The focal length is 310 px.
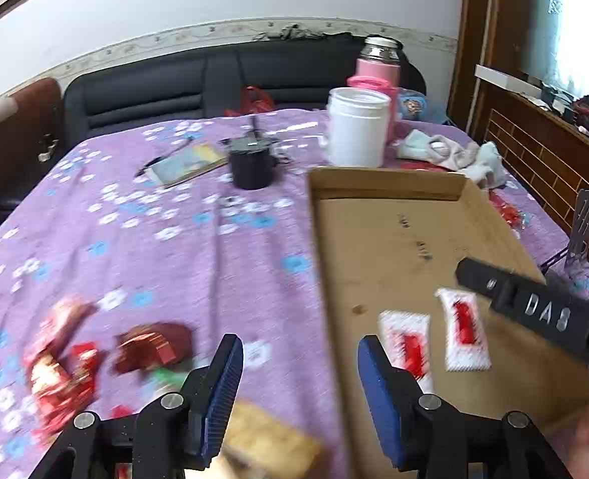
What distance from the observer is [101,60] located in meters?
1.245

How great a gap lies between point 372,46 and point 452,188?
26.5cm

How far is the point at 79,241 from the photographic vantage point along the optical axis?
1.021 feet

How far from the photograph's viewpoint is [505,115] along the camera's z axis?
95.6cm

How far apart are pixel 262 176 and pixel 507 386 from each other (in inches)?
13.74

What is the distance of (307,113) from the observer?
58.4cm

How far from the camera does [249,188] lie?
1.274 feet

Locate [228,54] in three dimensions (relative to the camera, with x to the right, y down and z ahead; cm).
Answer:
(-30.7, -86.1, 122.4)

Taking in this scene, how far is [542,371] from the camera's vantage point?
0.598 feet

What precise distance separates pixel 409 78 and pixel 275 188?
4.316ft

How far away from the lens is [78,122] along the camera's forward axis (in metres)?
1.196

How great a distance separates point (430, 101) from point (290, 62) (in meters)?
0.874

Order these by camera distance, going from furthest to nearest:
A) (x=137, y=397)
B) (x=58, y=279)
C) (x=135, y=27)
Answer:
(x=135, y=27)
(x=58, y=279)
(x=137, y=397)

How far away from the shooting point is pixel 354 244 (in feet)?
0.970

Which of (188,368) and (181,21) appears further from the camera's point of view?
(181,21)

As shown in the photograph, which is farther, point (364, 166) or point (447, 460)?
point (364, 166)

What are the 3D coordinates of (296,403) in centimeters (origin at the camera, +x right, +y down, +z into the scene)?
(0.1, 10.9, 18.6)
